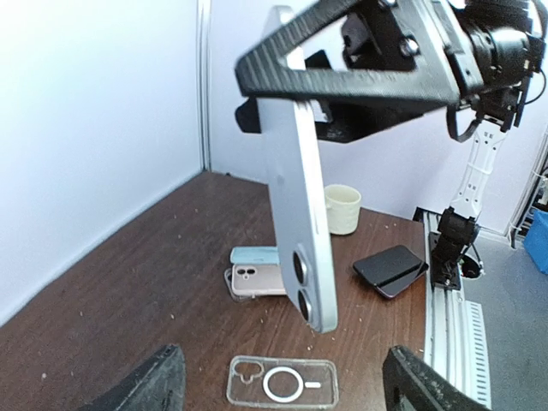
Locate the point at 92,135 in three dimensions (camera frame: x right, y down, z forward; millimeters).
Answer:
(-419, -174, 530)

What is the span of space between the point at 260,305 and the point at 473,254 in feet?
1.747

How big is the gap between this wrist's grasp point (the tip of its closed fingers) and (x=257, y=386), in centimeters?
32.2

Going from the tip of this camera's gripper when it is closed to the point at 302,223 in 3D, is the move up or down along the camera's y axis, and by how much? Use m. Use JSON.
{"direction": "up", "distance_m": 0.049}

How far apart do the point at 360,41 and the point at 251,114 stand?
0.076 meters

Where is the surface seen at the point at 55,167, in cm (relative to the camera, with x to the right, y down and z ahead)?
(-46.1, -9.6, 45.8)

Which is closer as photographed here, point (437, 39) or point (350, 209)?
point (437, 39)

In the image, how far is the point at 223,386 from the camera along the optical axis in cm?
34.7

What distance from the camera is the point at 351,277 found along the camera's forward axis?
54.8cm

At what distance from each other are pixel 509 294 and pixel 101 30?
107.6 cm

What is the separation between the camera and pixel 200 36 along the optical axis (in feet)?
2.451

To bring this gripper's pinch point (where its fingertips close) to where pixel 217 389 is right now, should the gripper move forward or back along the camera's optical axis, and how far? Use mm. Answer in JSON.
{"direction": "forward", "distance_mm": 250}

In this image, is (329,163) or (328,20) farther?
(329,163)

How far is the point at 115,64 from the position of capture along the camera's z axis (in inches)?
20.69

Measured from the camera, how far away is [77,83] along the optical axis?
45.3 cm

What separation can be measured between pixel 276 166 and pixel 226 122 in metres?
0.819

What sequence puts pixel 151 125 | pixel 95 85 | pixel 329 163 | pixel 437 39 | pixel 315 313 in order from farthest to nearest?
1. pixel 329 163
2. pixel 151 125
3. pixel 95 85
4. pixel 315 313
5. pixel 437 39

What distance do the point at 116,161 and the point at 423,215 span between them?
2.760ft

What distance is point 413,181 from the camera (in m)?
0.757

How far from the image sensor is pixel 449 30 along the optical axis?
0.272ft

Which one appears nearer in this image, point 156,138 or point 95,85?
point 95,85

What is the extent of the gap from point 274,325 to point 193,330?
131mm

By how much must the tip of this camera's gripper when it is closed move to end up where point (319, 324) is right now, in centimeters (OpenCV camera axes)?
(1.5, -0.6, 2.4)

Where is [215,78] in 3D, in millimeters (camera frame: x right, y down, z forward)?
(-209, -429, 825)

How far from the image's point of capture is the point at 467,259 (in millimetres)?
592

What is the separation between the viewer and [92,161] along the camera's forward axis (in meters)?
0.545

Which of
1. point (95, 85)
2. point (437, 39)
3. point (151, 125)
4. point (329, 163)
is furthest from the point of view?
point (329, 163)
